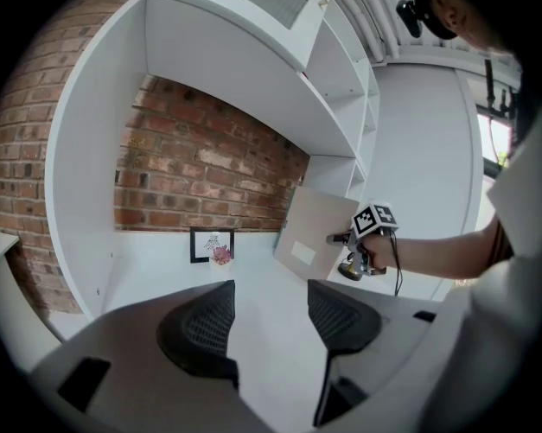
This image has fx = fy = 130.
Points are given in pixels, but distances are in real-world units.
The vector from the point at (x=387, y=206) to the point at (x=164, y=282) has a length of fifty-nine centimetres.
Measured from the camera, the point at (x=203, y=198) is forty-four centimetres away.
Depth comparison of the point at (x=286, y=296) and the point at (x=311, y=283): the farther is the point at (x=286, y=296).
